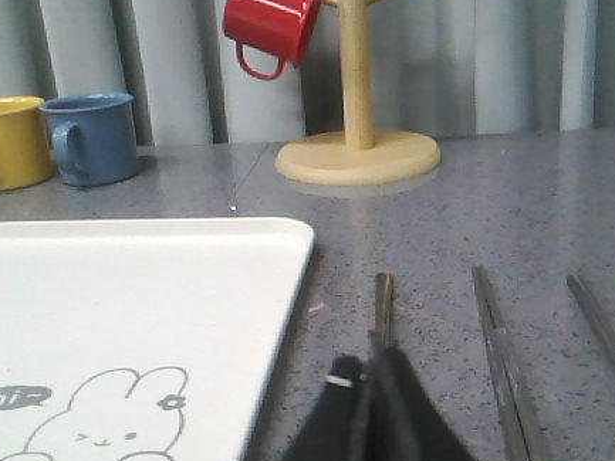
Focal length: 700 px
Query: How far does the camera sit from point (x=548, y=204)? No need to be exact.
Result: 49 cm
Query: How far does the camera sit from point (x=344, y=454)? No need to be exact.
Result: 8 cm
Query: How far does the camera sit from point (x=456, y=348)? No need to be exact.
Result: 32 cm
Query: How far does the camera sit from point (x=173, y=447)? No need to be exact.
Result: 27 cm
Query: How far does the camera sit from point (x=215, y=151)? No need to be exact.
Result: 71 cm
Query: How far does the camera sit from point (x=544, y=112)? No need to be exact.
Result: 69 cm
